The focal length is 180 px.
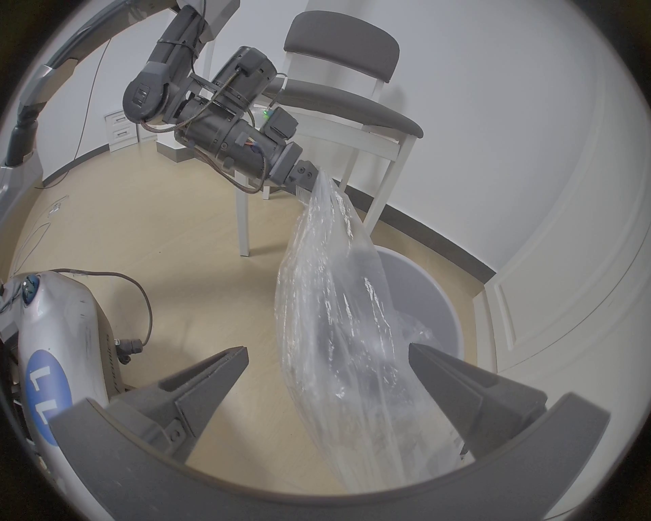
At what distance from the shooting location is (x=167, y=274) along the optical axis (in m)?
0.38

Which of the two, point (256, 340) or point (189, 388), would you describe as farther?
point (256, 340)

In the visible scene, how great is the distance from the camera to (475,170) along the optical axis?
0.54 meters

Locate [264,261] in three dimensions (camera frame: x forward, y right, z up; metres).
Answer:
(0.510, -0.181, 0.001)

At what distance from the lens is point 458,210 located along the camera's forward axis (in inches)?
25.97

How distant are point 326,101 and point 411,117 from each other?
1.921ft

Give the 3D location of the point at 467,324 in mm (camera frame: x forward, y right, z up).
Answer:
(521, 531, -236)

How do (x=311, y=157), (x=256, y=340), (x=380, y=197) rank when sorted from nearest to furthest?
(x=256, y=340)
(x=380, y=197)
(x=311, y=157)

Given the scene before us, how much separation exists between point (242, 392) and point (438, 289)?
0.40 metres

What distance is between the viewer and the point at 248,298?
413 mm

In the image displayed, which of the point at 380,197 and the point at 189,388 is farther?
the point at 380,197

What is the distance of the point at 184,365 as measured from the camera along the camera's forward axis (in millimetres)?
262

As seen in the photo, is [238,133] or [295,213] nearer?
[238,133]

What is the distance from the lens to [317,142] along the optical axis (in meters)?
0.81

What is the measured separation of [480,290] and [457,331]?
78.8 centimetres

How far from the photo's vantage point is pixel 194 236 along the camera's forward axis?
1.637 feet

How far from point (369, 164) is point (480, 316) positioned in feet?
2.68

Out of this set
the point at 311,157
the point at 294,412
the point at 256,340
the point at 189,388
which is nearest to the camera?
the point at 189,388

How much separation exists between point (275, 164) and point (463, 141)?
0.79 meters

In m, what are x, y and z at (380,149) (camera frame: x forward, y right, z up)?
(0.320, 0.116, 0.234)

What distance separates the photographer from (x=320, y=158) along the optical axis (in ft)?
2.81

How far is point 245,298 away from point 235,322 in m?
0.07

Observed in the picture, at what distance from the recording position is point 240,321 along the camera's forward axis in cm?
36.7
